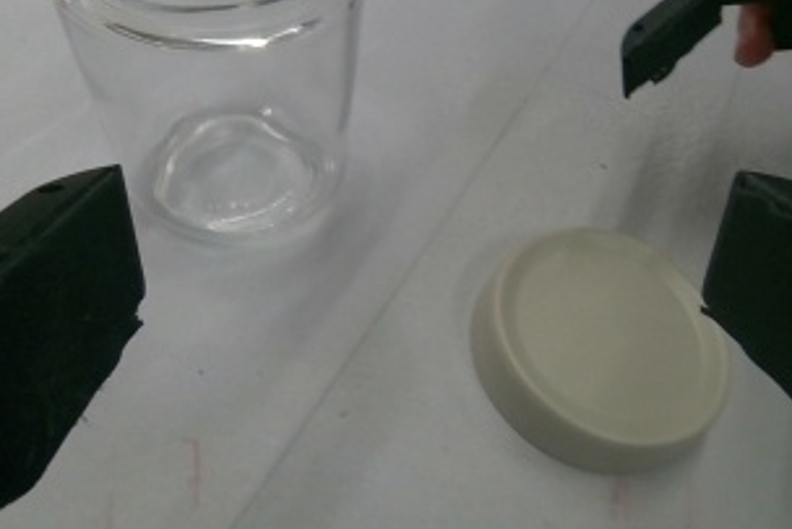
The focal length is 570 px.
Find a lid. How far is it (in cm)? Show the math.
Pixel: (600, 355)
Endpoints: (508, 260), (692, 444)
Span in pixels = √((692 - 508)² + (444 - 260)²) = 260 px
Real span ≈ 7.8 cm
Depth = focal length · real span / span in pixels = 570 · 7.8 / 260 = 17.1 cm
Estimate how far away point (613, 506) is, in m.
0.171
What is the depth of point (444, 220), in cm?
22.9
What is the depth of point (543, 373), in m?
0.172
